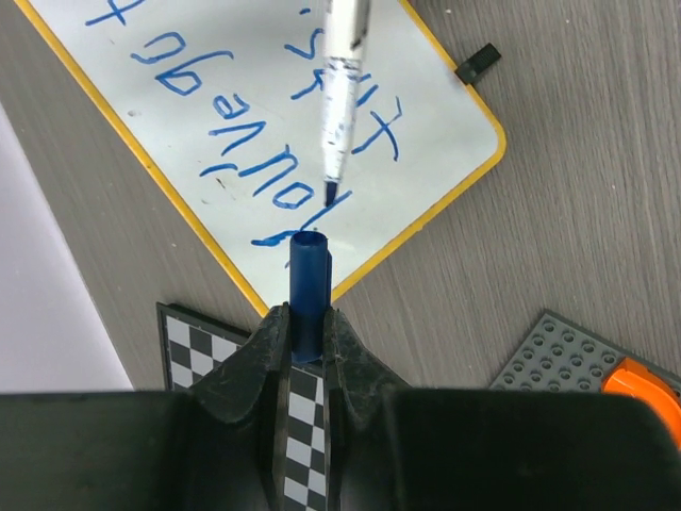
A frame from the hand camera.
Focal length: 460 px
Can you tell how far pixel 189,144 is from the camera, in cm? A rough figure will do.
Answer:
Roughly 26 centimetres
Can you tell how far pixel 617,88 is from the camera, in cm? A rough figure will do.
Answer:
Roughly 31 centimetres
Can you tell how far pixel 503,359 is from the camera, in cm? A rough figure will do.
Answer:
Roughly 42 centimetres
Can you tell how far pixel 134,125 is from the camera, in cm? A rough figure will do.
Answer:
Roughly 25 centimetres
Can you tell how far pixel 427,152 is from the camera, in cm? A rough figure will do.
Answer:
Roughly 31 centimetres
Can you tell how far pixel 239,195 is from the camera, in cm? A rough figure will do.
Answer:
Roughly 27 centimetres
